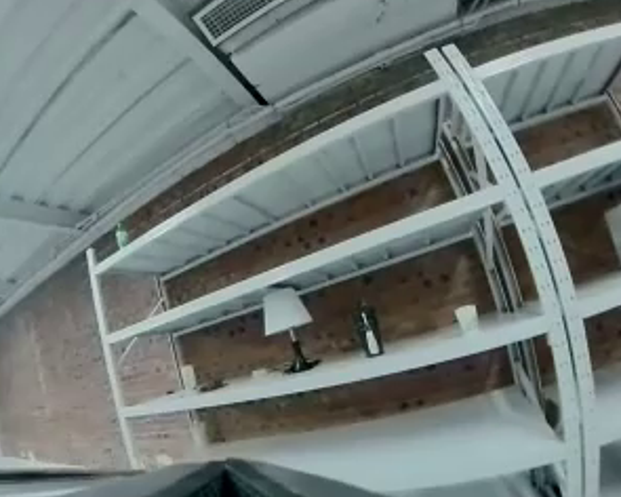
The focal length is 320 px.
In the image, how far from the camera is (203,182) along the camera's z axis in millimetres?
2270

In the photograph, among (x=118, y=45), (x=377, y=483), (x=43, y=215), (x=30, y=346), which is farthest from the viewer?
(x=30, y=346)

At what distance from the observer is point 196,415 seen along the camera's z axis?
1931mm

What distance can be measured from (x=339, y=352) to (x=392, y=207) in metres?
0.856

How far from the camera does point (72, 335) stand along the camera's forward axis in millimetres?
2509

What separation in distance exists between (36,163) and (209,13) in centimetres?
171.7

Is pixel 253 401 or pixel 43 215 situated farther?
pixel 43 215

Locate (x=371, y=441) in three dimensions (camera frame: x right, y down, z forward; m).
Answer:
(0.322, 0.869, 1.331)

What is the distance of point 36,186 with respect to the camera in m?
2.052

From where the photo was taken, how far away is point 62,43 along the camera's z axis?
49.88 inches

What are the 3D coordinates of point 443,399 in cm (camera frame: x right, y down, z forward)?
(73.6, 75.8, 157.4)

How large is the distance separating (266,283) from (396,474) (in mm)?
879

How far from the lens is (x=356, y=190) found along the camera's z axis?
6.026ft

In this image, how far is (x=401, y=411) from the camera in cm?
161.9

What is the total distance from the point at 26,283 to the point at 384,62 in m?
4.027

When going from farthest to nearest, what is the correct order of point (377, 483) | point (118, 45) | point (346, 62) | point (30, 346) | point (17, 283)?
point (17, 283) > point (30, 346) > point (346, 62) > point (118, 45) > point (377, 483)

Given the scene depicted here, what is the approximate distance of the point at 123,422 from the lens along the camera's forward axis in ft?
4.454

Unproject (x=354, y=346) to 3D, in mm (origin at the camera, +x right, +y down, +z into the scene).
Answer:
(260, 536, 1749)

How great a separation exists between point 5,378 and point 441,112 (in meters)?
5.605

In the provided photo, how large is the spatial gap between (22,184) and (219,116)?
172.5 cm

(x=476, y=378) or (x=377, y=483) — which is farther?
(x=476, y=378)

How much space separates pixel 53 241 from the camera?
8.946 feet

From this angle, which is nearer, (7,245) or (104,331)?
(104,331)
